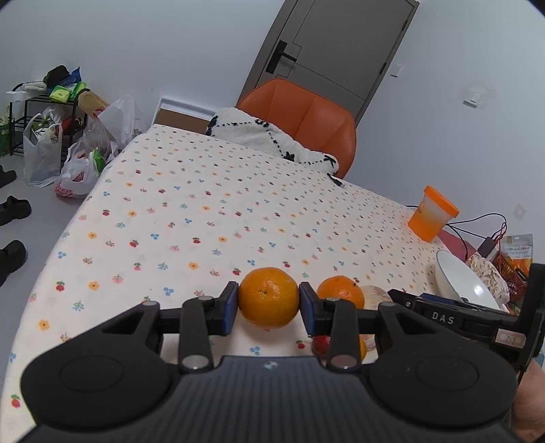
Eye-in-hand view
Q: What's the z-distance of the small red fruit located at (321,343) from the camera in millimeters? Number only.
A: 167
Q: Range to the flowered tablecloth located at (211,218) in millimeters? Number only.
A: 253
Q: Could you estimate how far the surface at (108,150) is from the camera in millimeters? Number only.
A: 1221
Q: At what distance from the camera does the orange padded chair located at (306,115) appear in millimeters? Number only.
A: 917
Q: How far back from the lens is the surface at (360,400) in millimeters? Number only.
A: 45
Q: which is deeper the surface at (430,236) or the surface at (228,23)
A: surface at (228,23)
